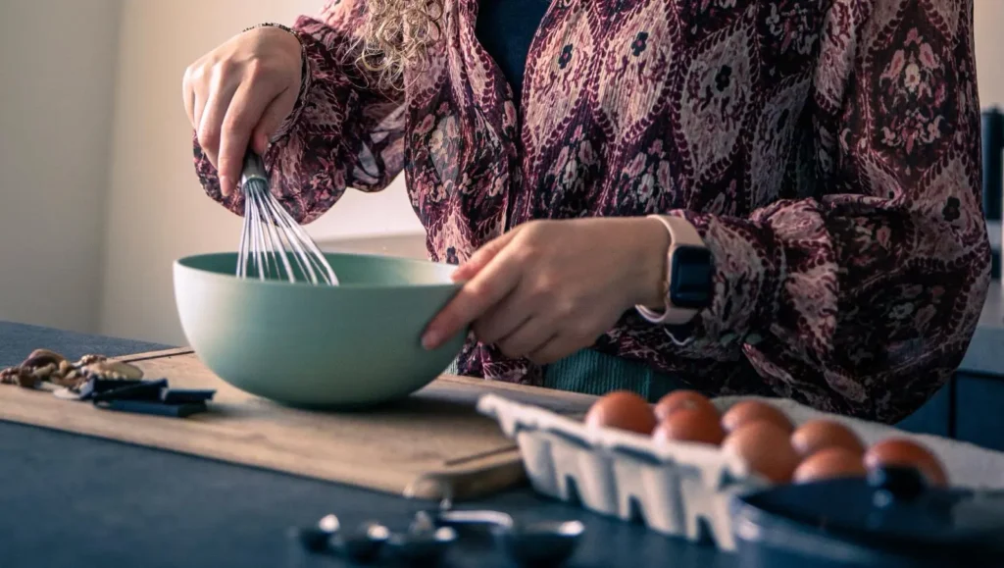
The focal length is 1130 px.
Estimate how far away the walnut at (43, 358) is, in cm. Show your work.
Opposite edges: (23, 360), (65, 360)
Actual span ~ 3.1 cm
Apparent span = 65 - 23 = 42 px
Distance from the camera = focal length * actual span / apparent span = 1130 * 3.1 / 42 = 83.4 cm
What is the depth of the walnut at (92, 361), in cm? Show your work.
Opposite edges: (77, 363), (108, 357)
Actual span ~ 2.3 cm
Apparent span = sqrt((108 - 77)**2 + (363 - 357)**2) = 32 px
Distance from the camera = focal length * actual span / apparent span = 1130 * 2.3 / 32 = 81.2 cm
